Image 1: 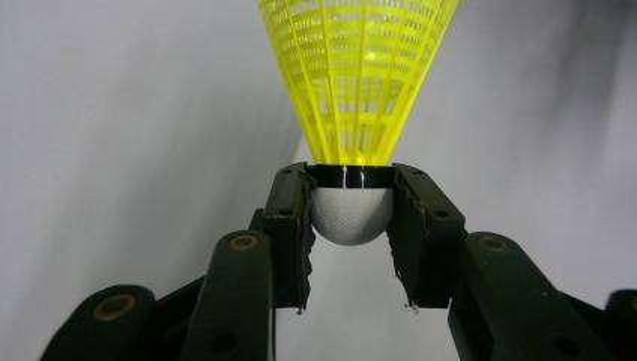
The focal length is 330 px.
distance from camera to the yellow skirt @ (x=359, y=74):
7.1 cm
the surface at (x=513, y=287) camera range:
5.6 cm
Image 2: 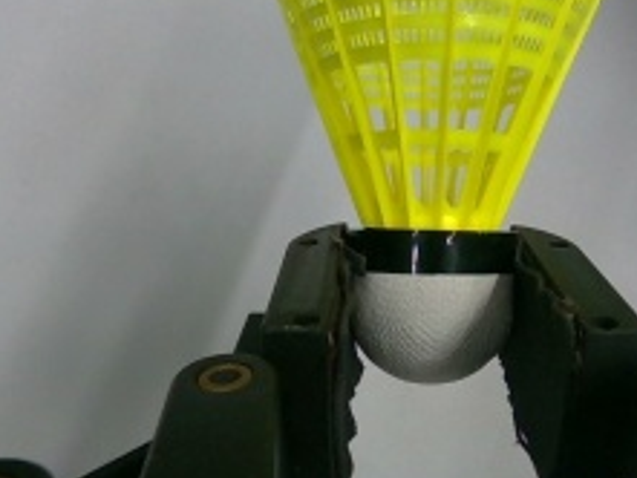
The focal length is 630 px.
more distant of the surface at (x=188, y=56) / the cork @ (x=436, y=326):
The surface at (x=188, y=56)
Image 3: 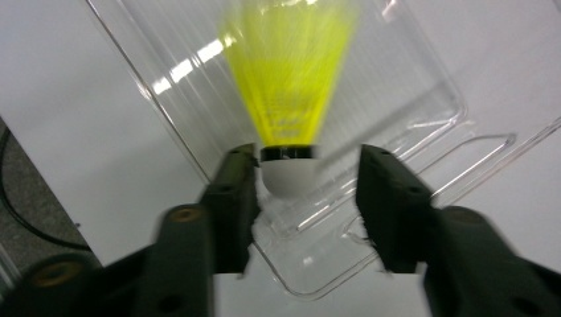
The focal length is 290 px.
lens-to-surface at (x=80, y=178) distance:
17.2 cm
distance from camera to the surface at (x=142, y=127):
17.4 cm
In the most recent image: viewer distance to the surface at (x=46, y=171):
17.0 cm
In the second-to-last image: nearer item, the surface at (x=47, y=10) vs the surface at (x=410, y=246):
The surface at (x=410, y=246)
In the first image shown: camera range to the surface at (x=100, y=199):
16.3 cm
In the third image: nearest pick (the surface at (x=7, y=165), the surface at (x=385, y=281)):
The surface at (x=385, y=281)
